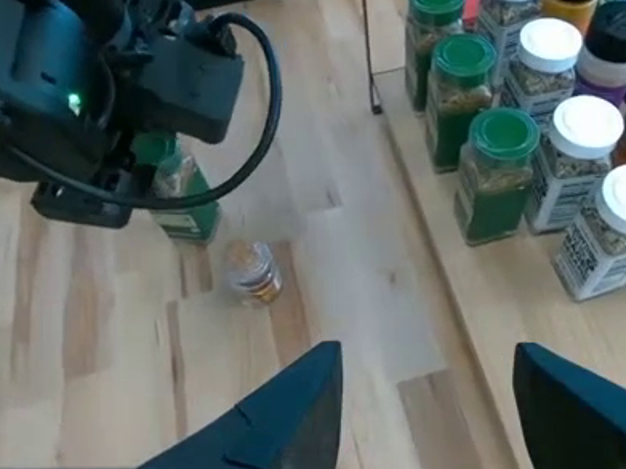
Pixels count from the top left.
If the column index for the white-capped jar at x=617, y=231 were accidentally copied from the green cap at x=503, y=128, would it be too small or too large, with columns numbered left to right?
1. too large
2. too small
2.
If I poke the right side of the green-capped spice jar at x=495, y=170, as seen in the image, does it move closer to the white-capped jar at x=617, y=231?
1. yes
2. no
2.
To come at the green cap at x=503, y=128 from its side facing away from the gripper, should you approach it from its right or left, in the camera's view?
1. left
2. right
2.
